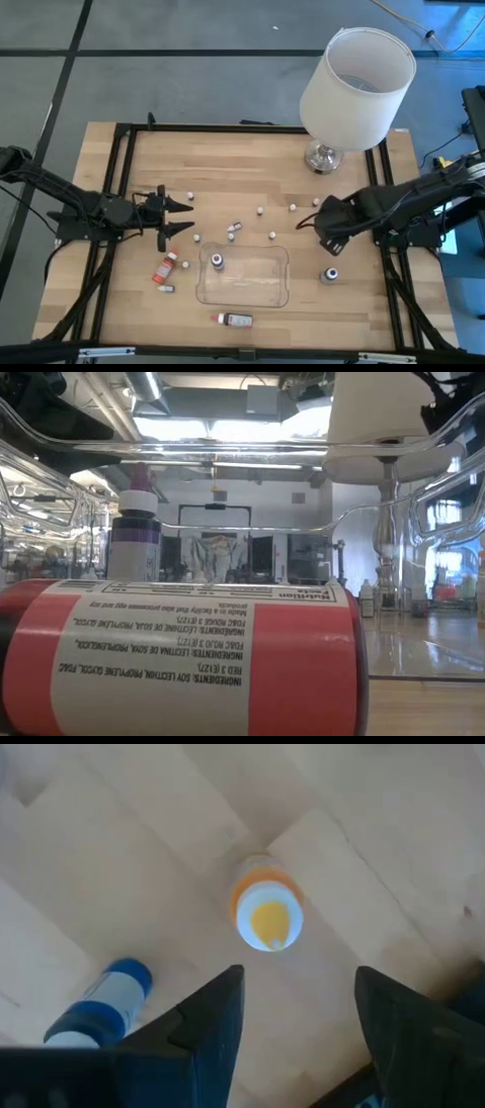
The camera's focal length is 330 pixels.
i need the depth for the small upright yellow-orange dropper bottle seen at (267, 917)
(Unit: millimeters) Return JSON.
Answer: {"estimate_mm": 127}
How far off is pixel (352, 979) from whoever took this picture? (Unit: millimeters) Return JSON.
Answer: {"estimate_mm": 244}
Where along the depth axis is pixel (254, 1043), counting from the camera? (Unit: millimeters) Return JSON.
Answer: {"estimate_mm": 262}
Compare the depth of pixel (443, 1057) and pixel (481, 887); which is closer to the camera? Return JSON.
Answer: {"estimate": "pixel (443, 1057)"}
